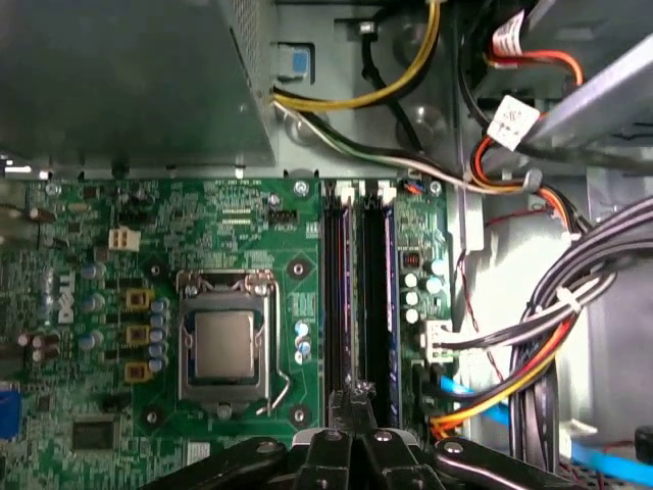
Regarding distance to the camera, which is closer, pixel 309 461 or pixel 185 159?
pixel 309 461

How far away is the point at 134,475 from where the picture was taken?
0.20 m

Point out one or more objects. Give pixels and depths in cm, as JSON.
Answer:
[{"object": "green motherboard", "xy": [235, 205], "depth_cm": 21.7}]

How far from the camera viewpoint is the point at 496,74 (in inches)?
8.05

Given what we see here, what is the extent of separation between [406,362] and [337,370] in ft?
0.12

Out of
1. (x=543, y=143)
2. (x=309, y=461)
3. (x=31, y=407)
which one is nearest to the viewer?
(x=309, y=461)

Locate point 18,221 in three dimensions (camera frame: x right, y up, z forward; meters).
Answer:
(-0.160, 0.015, 0.209)

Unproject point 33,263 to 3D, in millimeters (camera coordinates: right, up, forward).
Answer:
(-155, -7, 212)

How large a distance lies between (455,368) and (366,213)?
95mm

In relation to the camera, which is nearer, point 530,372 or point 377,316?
point 530,372

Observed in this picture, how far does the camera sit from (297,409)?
207mm

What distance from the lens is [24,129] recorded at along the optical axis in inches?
6.75

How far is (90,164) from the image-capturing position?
222 millimetres

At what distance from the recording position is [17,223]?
209 mm

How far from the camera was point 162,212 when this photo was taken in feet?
0.71

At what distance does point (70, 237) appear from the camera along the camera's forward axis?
0.700ft

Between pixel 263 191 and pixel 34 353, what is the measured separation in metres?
0.14

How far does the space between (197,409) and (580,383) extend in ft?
0.70
